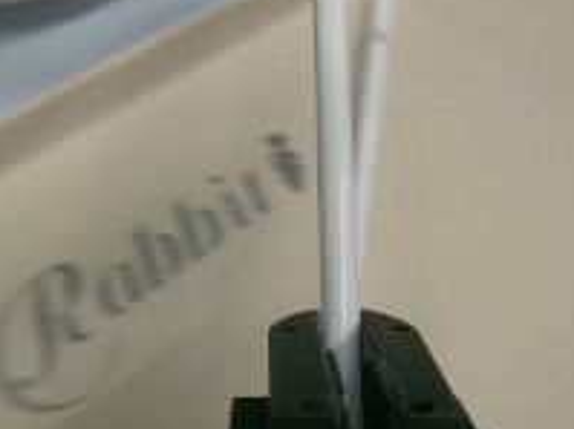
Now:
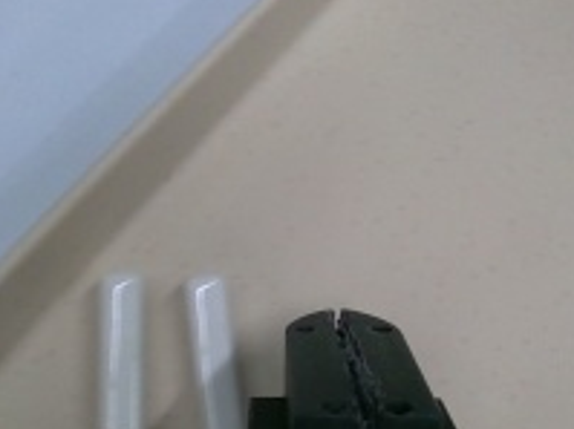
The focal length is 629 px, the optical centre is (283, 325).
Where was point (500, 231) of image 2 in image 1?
out of view
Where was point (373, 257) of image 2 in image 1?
[508, 25]
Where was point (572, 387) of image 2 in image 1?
out of view
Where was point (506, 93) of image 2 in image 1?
out of view
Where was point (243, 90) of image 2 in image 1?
out of view
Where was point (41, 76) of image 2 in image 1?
out of view
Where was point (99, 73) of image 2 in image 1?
out of view
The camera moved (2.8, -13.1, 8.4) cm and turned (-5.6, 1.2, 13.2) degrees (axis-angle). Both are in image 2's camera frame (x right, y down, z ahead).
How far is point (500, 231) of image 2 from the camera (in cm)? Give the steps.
Match in image 1: out of view, so can't triangulate
Depth by eye ≈ 13.5 cm
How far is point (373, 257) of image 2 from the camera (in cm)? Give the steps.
Match in image 1: (508, 25)
Lens distortion: small
With the camera's turn undone = (508, 25) rotated by (5.6, -1.2, -13.2) degrees = (421, -97)
Parallax in y = -97 − 257 = -354 px
Pixels from centre = -97 − 325 = -422 px
Depth = (focal length × move down − pixels from centre × move ahead) ÷ parallax = (629 × (-13.1) − (-422) × 8.4) ÷ (-354) = (-8239.9 − (-3544.8)) ÷ (-354) = -4695.1 ÷ (-354) = 13.3 cm
